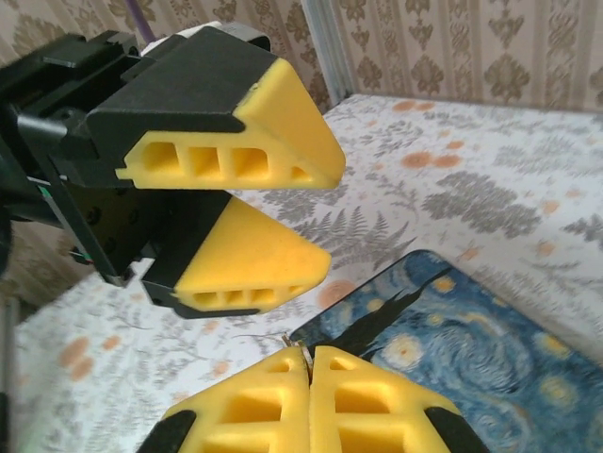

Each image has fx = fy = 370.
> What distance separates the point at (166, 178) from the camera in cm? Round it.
The point at (166, 178) appears at a camera distance of 10 cm.
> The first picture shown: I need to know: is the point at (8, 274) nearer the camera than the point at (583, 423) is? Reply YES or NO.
NO
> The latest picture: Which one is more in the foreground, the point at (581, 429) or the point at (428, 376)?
Of the two, the point at (581, 429) and the point at (428, 376), the one nearest the camera is the point at (581, 429).
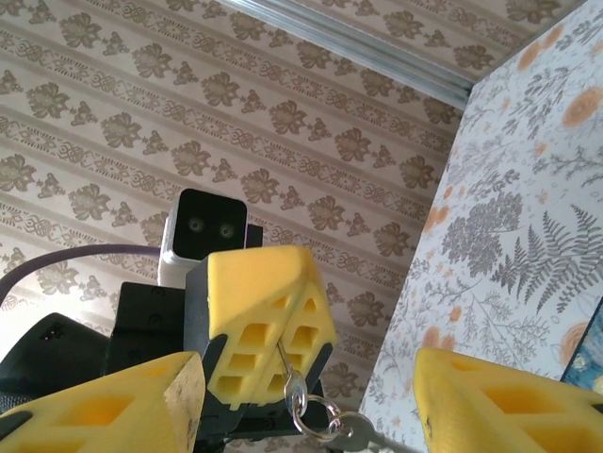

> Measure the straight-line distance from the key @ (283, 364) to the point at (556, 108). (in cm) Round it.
The straight-line distance between the key @ (283, 364) and the point at (556, 108) is 43 cm.
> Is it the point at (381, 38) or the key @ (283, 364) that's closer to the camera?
Of the point at (381, 38) and the key @ (283, 364), the shallower in depth is the key @ (283, 364).
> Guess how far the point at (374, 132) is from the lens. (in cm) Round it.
The camera sees the point at (374, 132) at a depth of 72 cm.
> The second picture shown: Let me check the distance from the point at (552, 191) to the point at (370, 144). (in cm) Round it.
The point at (370, 144) lies at a distance from the point at (552, 191) of about 40 cm.
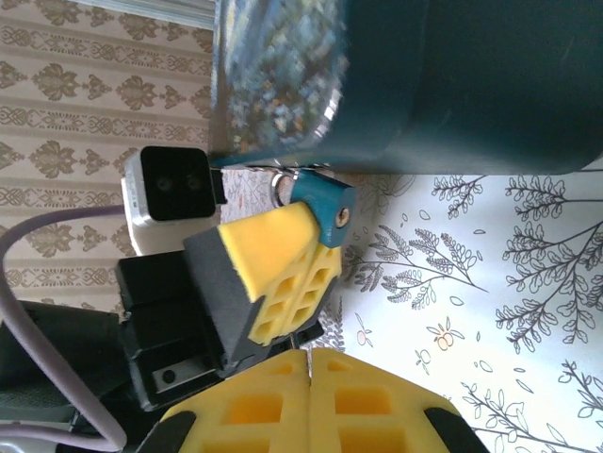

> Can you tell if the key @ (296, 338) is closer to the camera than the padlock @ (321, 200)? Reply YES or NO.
NO
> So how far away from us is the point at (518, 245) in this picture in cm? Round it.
From the look of it, the point at (518, 245) is 11 cm from the camera.
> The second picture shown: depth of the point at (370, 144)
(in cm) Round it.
The depth of the point at (370, 144) is 71 cm.
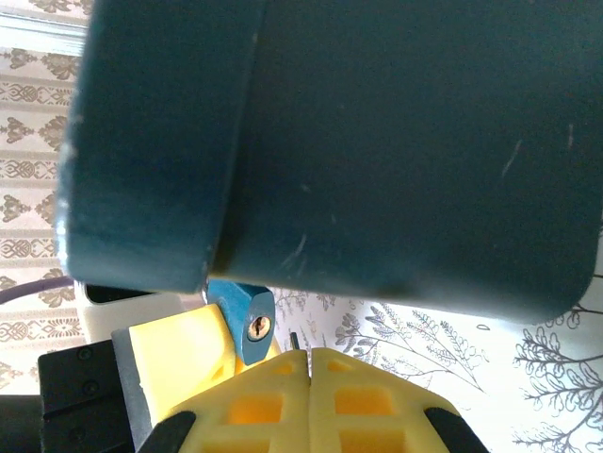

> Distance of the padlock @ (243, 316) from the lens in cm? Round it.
The estimated depth of the padlock @ (243, 316) from the camera is 11 cm.
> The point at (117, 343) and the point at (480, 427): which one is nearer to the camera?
Of the point at (480, 427) and the point at (117, 343), the one nearer the lens is the point at (480, 427).
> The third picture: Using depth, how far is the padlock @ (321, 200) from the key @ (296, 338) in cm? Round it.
The key @ (296, 338) lies at a distance from the padlock @ (321, 200) of about 8 cm.
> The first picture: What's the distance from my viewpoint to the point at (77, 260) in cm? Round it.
The point at (77, 260) appears at a camera distance of 15 cm.
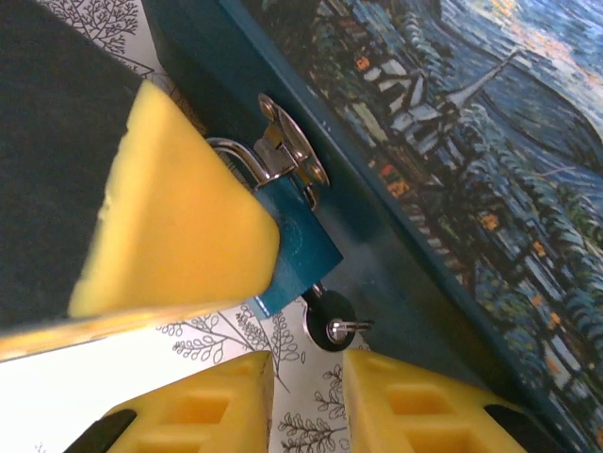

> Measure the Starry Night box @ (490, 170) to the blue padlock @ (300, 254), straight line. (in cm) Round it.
The Starry Night box @ (490, 170) and the blue padlock @ (300, 254) sit about 4 cm from each other.
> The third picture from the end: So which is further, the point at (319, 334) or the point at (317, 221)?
From the camera's viewpoint, the farther of the point at (319, 334) and the point at (317, 221) is the point at (319, 334).
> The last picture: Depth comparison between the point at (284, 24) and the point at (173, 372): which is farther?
Checking the point at (284, 24) against the point at (173, 372), the farther from the camera turns out to be the point at (173, 372).
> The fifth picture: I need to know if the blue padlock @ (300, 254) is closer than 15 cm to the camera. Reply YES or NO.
YES
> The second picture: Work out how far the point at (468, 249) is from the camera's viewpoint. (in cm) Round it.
The camera's distance to the point at (468, 249) comes out to 46 cm.
